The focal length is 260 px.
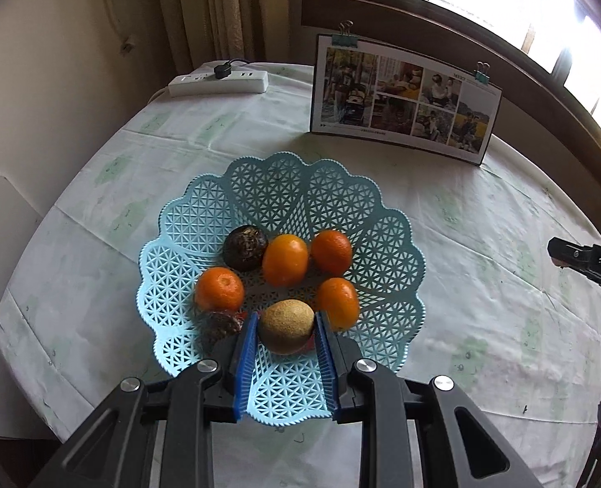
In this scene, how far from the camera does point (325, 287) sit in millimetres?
192

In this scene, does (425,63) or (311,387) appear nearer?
(311,387)

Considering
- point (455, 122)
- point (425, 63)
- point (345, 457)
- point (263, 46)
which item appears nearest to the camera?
point (345, 457)

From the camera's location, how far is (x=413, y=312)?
0.169m

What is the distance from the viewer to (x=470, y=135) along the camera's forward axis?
31.5 cm

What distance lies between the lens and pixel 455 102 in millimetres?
285

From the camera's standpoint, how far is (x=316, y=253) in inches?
8.25

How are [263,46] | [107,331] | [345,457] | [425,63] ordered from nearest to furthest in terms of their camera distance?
[345,457] < [107,331] < [425,63] < [263,46]

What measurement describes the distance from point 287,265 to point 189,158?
211 mm

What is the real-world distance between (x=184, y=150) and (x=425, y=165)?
335 millimetres

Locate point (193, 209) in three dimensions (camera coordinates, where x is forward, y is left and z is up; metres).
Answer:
(0.212, 0.094, 0.032)

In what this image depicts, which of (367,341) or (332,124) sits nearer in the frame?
(367,341)

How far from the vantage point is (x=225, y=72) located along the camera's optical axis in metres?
0.368

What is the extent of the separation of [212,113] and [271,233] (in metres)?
0.251

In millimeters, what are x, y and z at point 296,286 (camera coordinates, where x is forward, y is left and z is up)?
(220, 4, -37)

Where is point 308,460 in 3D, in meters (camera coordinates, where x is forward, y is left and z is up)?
(0.152, -0.010, -0.172)

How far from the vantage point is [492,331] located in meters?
0.211

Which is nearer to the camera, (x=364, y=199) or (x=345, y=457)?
(x=345, y=457)

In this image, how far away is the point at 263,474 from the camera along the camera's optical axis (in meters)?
0.143

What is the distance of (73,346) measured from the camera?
0.171 metres

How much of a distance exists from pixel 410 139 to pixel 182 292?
1.164 feet

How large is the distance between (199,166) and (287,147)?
115 millimetres

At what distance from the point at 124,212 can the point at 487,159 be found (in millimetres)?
577
